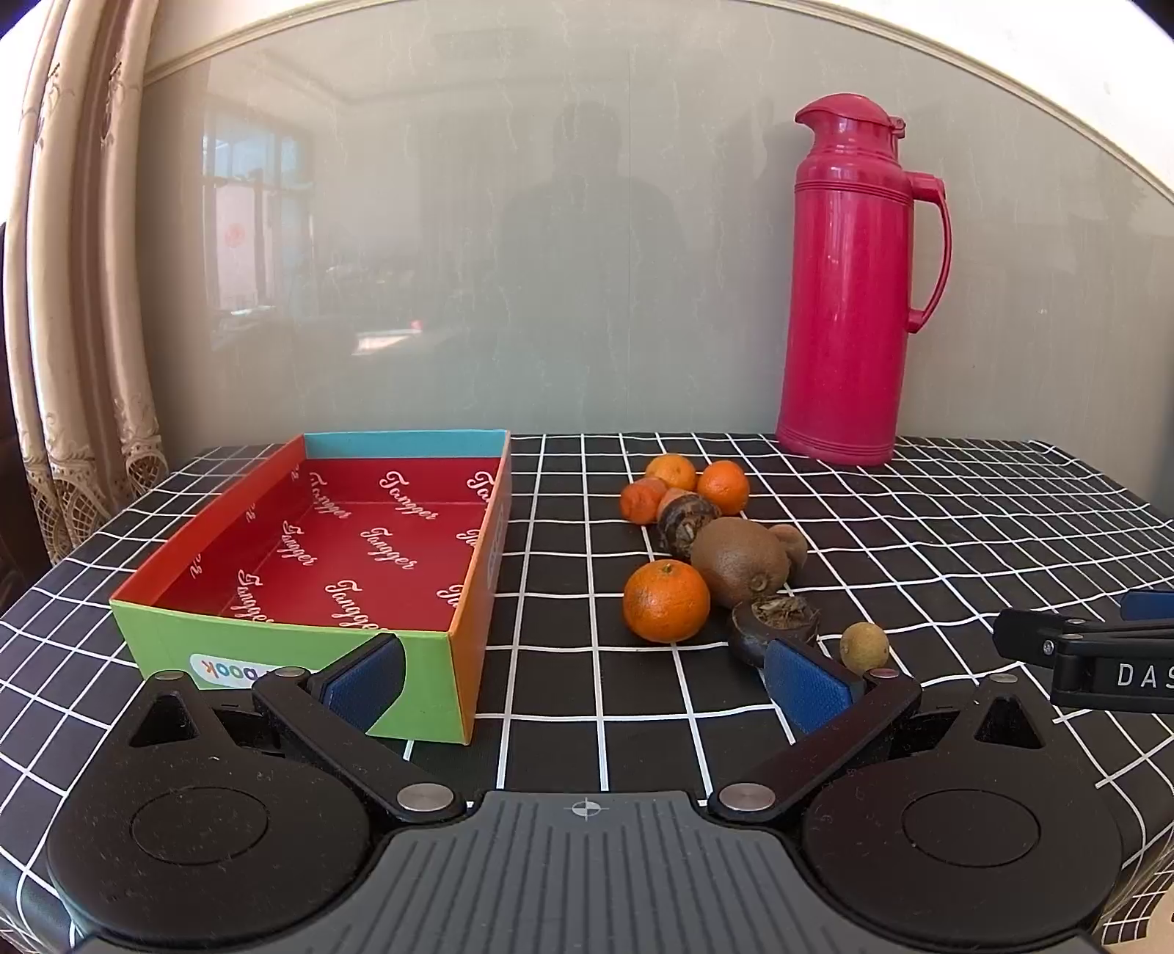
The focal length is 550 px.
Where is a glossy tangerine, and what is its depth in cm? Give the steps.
Position in the image: (666, 600)
Opposite edges: (622, 601), (710, 601)
Apparent size = 710 − 622 = 88 px
Actual size ≈ 4.2 cm
Distance from the camera = focal length × actual size ÷ apparent size = 550 × 4.2 ÷ 88 = 26.2 cm
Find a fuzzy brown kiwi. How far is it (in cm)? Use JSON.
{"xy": [738, 560], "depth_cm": 27.0}
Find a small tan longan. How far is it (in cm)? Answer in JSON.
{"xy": [864, 646], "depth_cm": 22.7}
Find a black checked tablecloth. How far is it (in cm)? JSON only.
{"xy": [954, 514], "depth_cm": 39.5}
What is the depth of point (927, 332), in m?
0.564
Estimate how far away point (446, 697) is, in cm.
18.4
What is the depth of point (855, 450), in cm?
49.3
